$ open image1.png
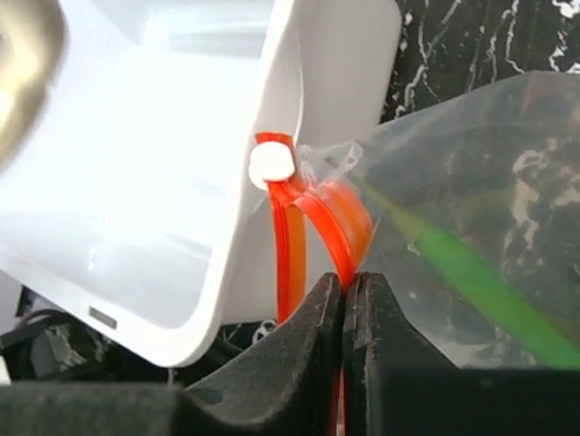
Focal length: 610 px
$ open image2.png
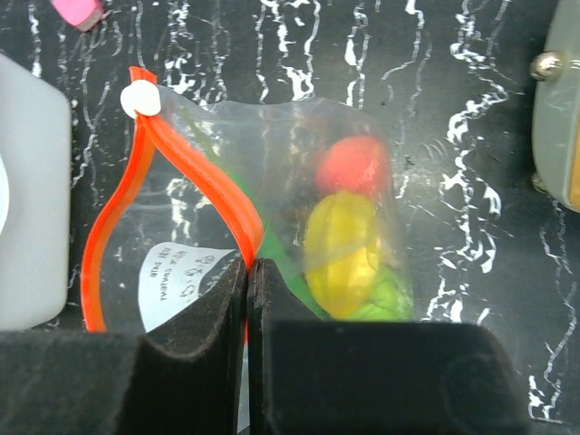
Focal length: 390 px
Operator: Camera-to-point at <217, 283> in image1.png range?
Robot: 354 mm.
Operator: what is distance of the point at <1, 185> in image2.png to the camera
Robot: 314 mm.
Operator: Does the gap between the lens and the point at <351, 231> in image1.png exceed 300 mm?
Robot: No.
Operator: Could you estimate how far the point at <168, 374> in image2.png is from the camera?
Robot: 46 mm.
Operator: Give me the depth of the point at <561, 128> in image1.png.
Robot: 361 mm.
